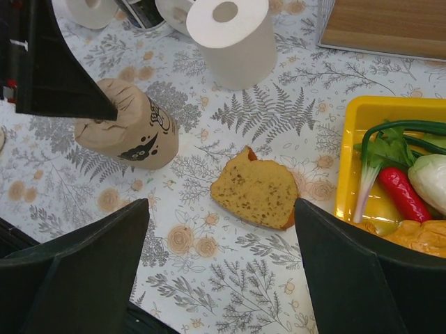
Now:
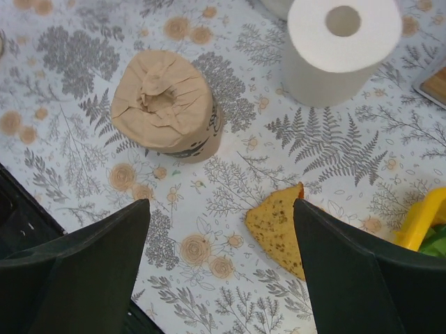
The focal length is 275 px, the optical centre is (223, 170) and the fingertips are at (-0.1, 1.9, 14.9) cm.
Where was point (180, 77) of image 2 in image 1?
[117, 91]
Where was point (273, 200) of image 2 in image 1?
[229, 169]
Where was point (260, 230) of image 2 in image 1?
[225, 197]
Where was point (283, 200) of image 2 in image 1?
[236, 165]
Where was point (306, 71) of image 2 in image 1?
[217, 56]
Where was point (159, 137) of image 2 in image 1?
[110, 137]
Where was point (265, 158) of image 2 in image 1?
[218, 142]
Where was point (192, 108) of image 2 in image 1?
[130, 108]
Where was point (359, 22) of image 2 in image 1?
[236, 7]
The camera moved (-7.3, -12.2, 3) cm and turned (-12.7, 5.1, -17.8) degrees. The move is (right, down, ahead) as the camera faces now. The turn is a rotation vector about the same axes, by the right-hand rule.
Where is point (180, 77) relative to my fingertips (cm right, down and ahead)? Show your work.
Match in image 1: (117, 91)
Lens distortion: small
Without the rotation = (117, 91) rotated by (12.7, -5.1, 17.8) degrees = (119, -23)
Shift in y = -23 − 77 = -100 px
Pixels from centre = -23 − 170 = -193 px
Depth = (focal length × move down − pixels from centre × move ahead) ÷ shift = (275 × (-12.2) − (-193) × 3) ÷ (-100) = (-3355 − (-579)) ÷ (-100) = -2776 ÷ (-100) = 27.8 cm
Right of the camera = (x − centre x) × depth ÷ focal length = (180 − 223) × 27.8 ÷ 275 = -4.3 cm
Down from the camera = (y − centre y) × depth ÷ focal length = (77 − 170) × 27.8 ÷ 275 = -9.4 cm
Offset = (right, down, depth) − fingertips = (-4.3, -9.4, 27.8) − (-0.1, 1.9, 14.9) = (-4.2, -11.3, 12.9) cm
Would closing now pinch that exact spot? no
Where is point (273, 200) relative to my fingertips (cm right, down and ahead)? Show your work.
Match in image 1: (229, 169)
Lens distortion: small
Without the rotation = (229, 169) rotated by (12.7, -5.1, 17.8) degrees = (214, 106)
Shift in y = 106 − 200 = -94 px
Pixels from centre = 106 − 170 = -64 px
Depth = (focal length × move down − pixels from centre × move ahead) ÷ shift = (275 × (-12.2) − (-64) × 3) ÷ (-94) = (-3355 − (-192)) ÷ (-94) = -3163 ÷ (-94) = 33.6 cm
Right of the camera = (x − centre x) × depth ÷ focal length = (273 − 223) × 33.6 ÷ 275 = 6.1 cm
Down from the camera = (y − centre y) × depth ÷ focal length = (200 − 170) × 33.6 ÷ 275 = 3.7 cm
Offset = (right, down, depth) − fingertips = (6.1, 3.7, 33.6) − (-0.1, 1.9, 14.9) = (6.2, 1.8, 18.7) cm
Would closing now pinch that exact spot? no
